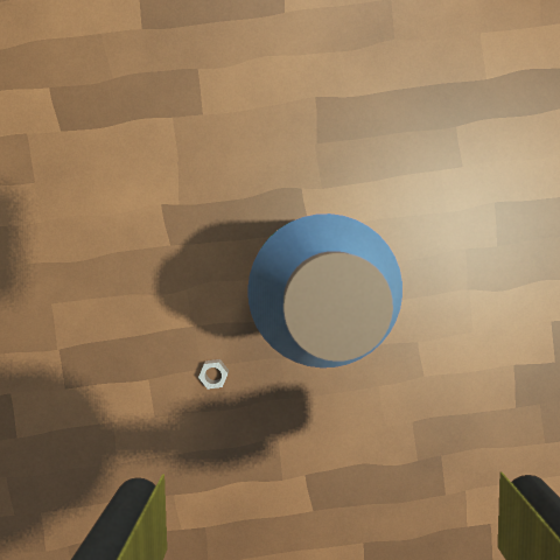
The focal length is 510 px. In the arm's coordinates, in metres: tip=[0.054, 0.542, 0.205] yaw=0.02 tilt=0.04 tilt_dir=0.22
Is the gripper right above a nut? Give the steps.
Nut: pixel (210, 382)
Going straight down, the gripper lands at: (305, 380)
Error right in the picture ≈ -0.048 m
Error up in the picture ≈ 0.002 m
Picture right, in the arm's axes = (cos(yaw), sin(yaw)) = (cos(0.02), sin(0.02)) = (1.000, 0.020)
Picture up, in the arm's axes = (-sin(yaw), cos(yaw)) = (-0.020, 1.000)
Move = error right × picture right + error up × picture up = -0.048 × (1.000, 0.020) + 0.002 × (-0.020, 1.000) = (-0.048, 0.001) m
New position = tip + move = (0.054, 0.542) + (-0.048, 0.001) = (0.006, 0.543) m
Length of the move = √((-0.048)² + 0.001²) = 0.048 m
Lined up (within 0.02 m)? 0.048 ≥ 0.02, so no
